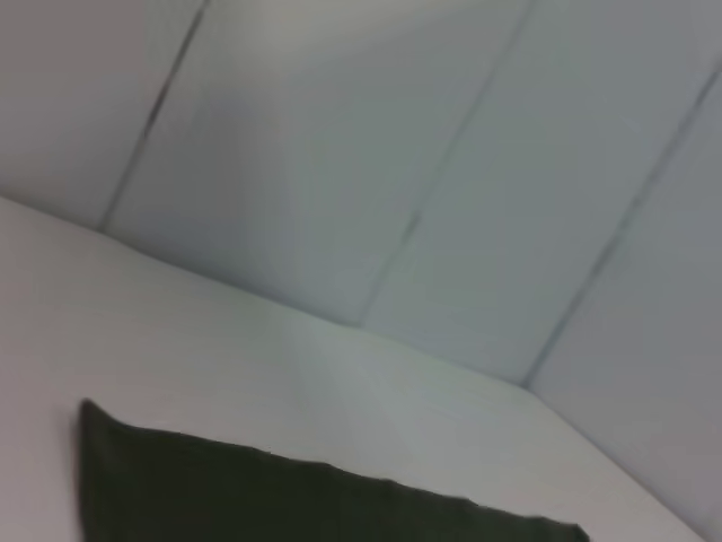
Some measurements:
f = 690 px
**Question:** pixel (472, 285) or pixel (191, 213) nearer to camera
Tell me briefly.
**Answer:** Pixel (191, 213), by the look of it.

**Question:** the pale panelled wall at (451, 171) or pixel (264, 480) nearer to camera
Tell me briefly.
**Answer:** Pixel (264, 480), by the look of it.

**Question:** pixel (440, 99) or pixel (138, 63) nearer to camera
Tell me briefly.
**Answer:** Pixel (138, 63), by the look of it.

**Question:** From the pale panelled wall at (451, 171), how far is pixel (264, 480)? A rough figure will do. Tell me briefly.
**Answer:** Straight line: 625 mm.

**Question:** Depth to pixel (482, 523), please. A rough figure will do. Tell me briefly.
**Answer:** I'd say 617 mm.

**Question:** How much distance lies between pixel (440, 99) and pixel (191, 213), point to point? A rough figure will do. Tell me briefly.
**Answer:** I'd say 377 mm.

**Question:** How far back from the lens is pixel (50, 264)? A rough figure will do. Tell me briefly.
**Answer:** It's roughly 693 mm from the lens.

